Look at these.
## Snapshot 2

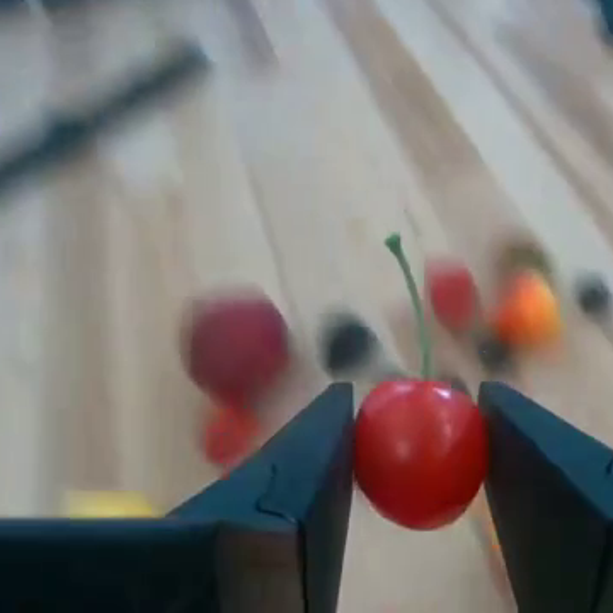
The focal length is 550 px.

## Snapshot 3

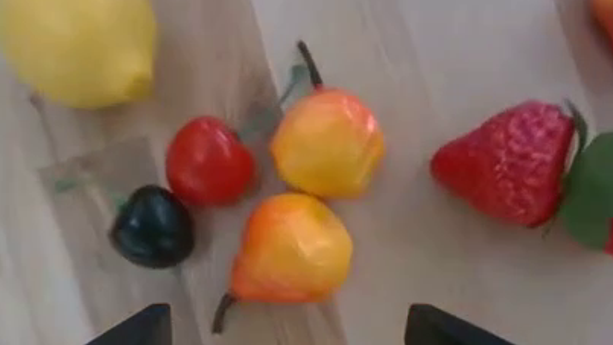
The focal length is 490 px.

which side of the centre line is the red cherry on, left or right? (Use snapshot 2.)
right
